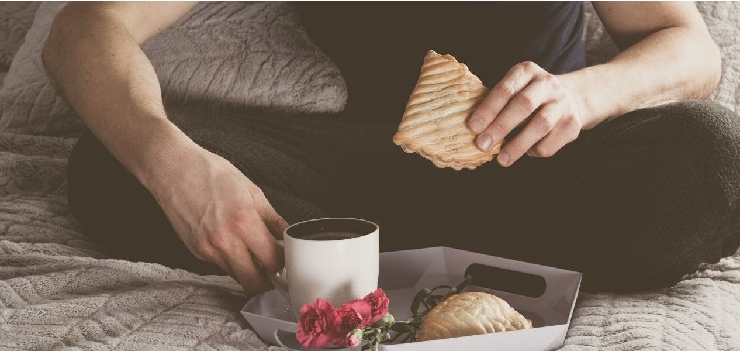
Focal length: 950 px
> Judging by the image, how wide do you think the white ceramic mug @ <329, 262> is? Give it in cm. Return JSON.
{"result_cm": 8.3}
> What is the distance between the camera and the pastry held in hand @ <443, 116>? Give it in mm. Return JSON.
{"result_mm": 957}
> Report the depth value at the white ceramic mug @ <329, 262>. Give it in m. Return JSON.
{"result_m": 0.879}
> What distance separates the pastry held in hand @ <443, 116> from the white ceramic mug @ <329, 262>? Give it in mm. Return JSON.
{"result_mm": 195}
